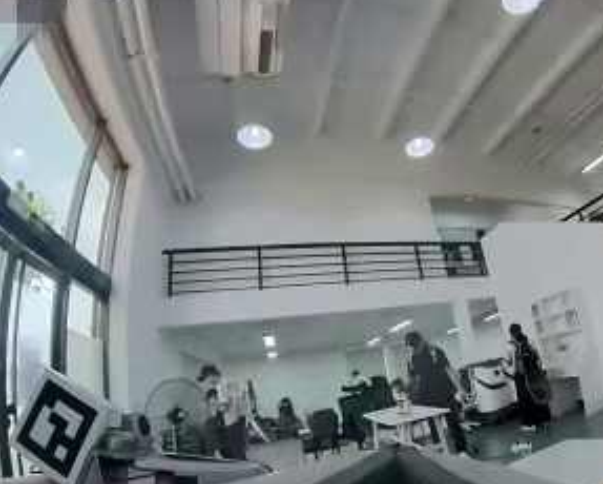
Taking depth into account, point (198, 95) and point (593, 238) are 655 cm apart.
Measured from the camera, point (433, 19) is 420 cm away.
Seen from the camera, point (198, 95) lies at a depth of 539 cm.
